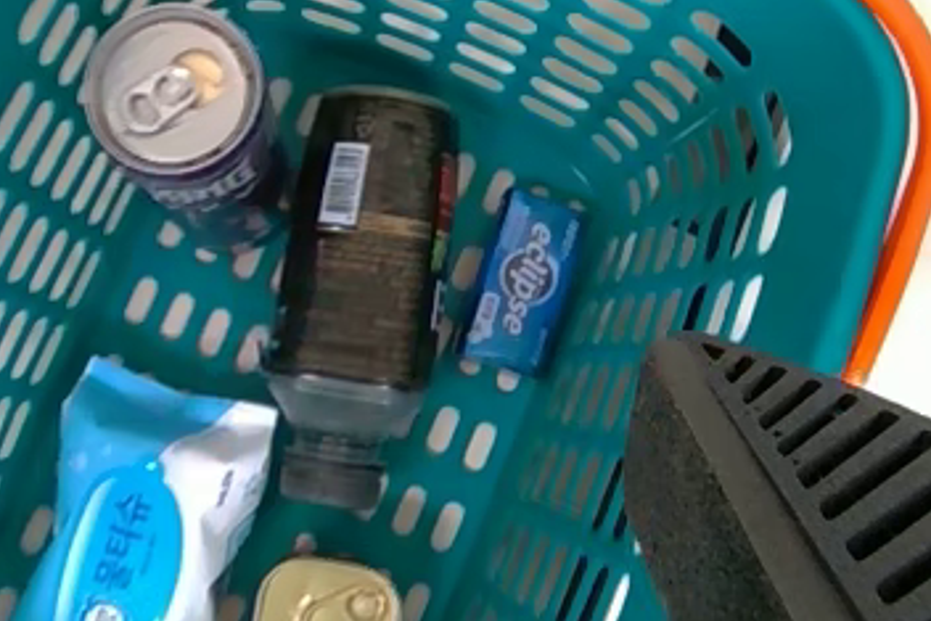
The physical width of the small blue packet seen at (x=519, y=299) comes out to 3.8 centimetres.
Physically, the small blue packet seen at (x=519, y=299) is about 7.5 centimetres in length.
Out of the can seen at (x=178, y=96) and the small blue packet seen at (x=519, y=299), closest to the camera is the can.
